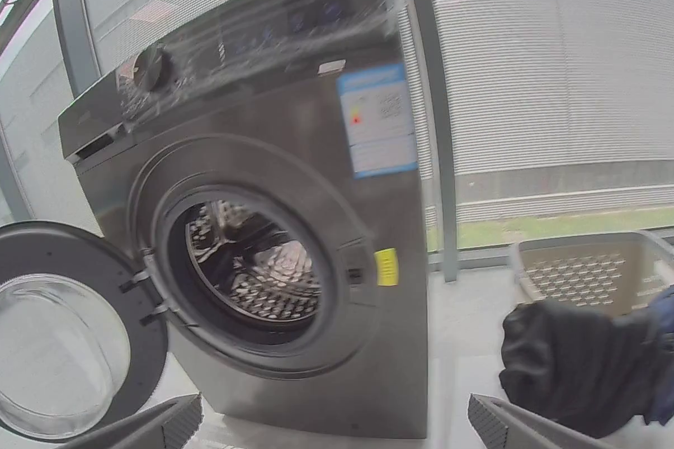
Query: What would you say the width of the sticker near (377,109) is?
1) 11.4 cm
2) 6.9 cm
3) 18.8 cm
4) 31.0 cm
Result: 2) 6.9 cm
Query: Give me the direct distance from the black garment near (585,369) to the sticker near (377,109).
1) 88.3 cm
2) 48.8 cm
Result: 2) 48.8 cm
